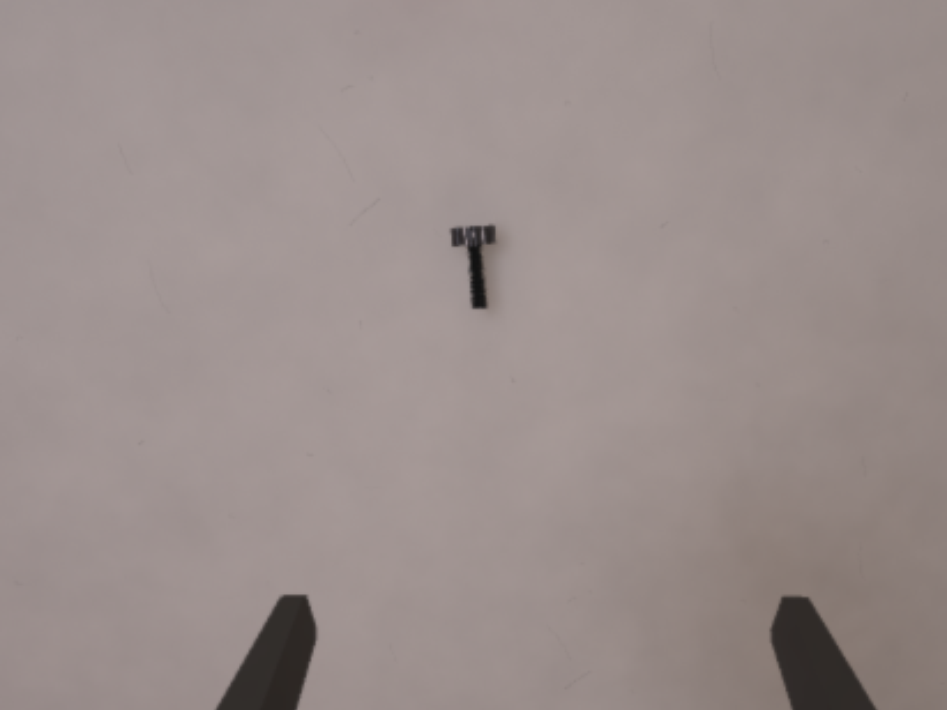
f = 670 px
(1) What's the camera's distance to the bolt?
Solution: 14.2 inches
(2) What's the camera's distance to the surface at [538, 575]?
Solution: 17.0 inches
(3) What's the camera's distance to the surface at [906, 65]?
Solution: 14.4 inches
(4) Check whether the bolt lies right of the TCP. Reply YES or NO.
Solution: NO
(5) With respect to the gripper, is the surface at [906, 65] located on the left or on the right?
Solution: Right
